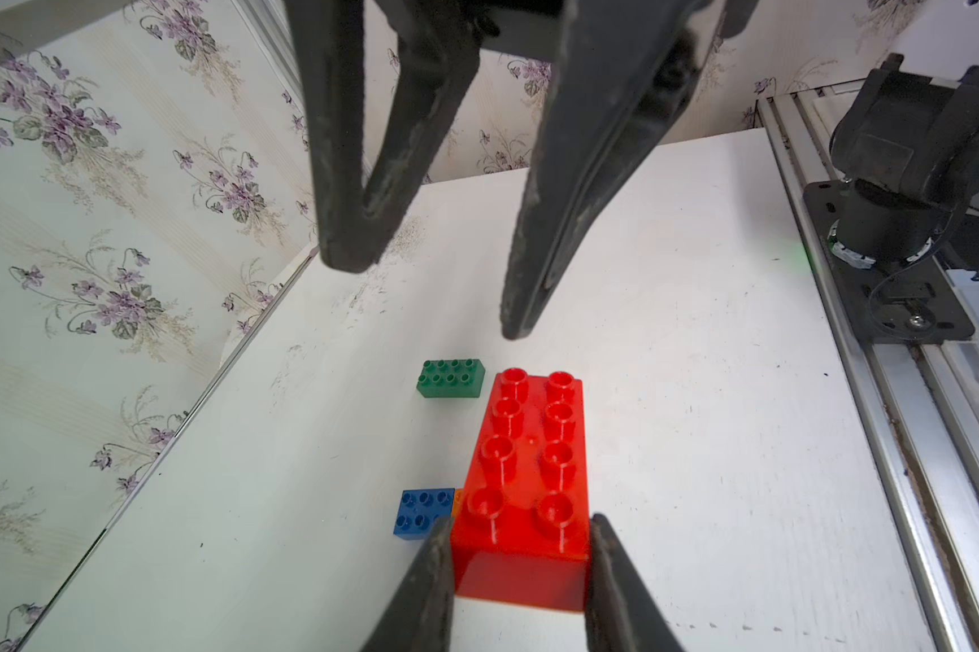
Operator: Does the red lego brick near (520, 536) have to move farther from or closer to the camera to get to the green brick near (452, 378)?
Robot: Farther
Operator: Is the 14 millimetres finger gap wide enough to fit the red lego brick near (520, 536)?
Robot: No
